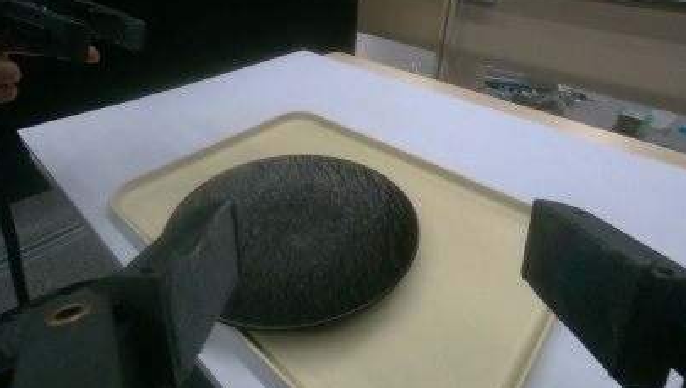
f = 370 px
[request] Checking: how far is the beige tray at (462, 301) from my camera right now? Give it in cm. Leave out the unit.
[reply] 28.0
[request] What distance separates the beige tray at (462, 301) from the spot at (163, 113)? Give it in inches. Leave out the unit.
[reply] 18.2
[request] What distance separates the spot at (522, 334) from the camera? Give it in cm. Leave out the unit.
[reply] 25.6
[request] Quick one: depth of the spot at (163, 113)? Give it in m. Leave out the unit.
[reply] 0.519
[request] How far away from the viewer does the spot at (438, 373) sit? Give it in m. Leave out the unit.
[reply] 0.236
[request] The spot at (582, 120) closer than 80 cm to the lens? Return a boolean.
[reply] False
